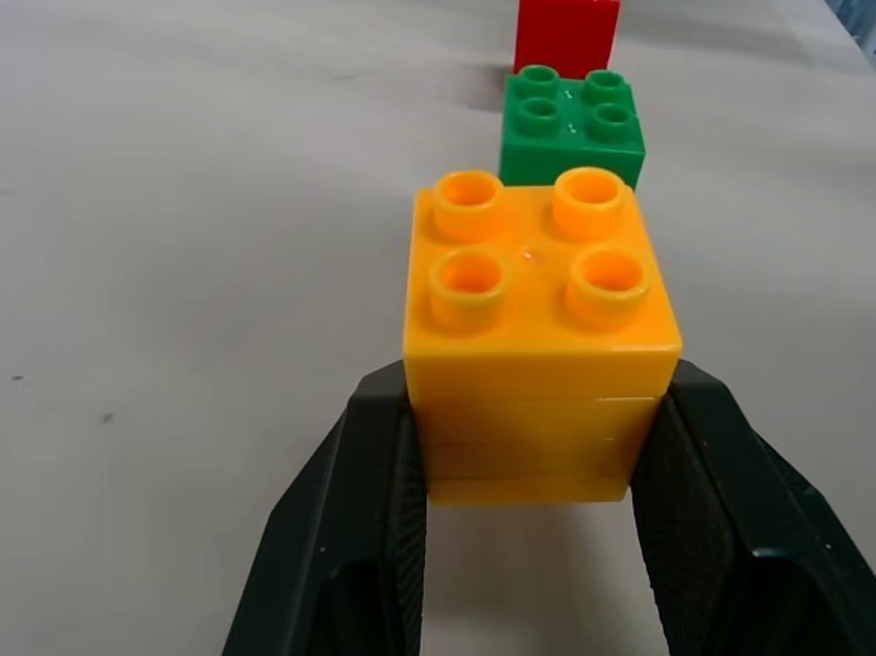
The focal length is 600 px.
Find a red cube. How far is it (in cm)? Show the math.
Position in the image: (566, 14)
Opposite edges: (517, 21), (614, 29)
Apparent size = sqrt((614 - 517)^2 + (29 - 21)^2) = 97 px
Physical size ≈ 3.0 cm
Depth = focal length * physical size / apparent size = 600 * 3.0 / 97 = 18.6 cm
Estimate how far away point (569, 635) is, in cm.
9.0
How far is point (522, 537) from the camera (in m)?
0.10
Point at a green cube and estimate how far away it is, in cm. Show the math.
Position in the image: (563, 124)
Opposite edges: (503, 125), (639, 126)
Apparent size = sqrt((639 - 503)^2 + (126 - 125)^2) = 136 px
Physical size ≈ 3.1 cm
Depth = focal length * physical size / apparent size = 600 * 3.1 / 136 = 13.7 cm
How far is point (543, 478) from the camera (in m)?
0.09
